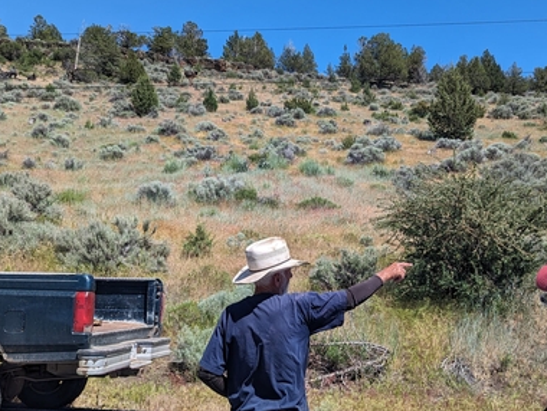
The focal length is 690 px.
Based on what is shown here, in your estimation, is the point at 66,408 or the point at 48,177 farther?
the point at 48,177

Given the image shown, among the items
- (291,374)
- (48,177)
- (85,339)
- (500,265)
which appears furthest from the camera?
(48,177)

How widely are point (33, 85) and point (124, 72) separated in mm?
7495

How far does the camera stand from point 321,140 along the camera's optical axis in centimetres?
3551

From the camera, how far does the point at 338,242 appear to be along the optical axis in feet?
49.5

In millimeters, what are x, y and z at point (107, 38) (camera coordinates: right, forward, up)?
(-16817, 71797, 16992)

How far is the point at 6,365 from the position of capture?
20.2 ft

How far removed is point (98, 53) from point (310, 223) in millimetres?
56510

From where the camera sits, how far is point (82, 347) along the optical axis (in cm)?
587

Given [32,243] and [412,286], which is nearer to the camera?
[412,286]

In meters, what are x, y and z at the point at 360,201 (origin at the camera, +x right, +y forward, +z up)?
(2.48, 19.62, 0.10)

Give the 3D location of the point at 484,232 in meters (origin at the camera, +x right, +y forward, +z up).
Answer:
(3.44, 11.13, -0.43)

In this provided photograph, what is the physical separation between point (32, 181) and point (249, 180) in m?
6.63

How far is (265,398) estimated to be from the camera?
3238 millimetres

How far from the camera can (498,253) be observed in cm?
1111

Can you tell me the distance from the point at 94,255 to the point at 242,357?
11.1 metres

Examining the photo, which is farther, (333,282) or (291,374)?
(333,282)

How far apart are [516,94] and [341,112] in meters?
29.3

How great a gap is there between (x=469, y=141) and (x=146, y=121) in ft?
60.7

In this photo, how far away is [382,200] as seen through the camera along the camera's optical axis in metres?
19.3

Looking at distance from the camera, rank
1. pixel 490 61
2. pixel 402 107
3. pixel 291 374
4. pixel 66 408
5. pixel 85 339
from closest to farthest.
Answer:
pixel 291 374
pixel 85 339
pixel 66 408
pixel 402 107
pixel 490 61

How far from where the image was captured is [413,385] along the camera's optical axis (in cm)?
825

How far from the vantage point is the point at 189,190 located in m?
20.9
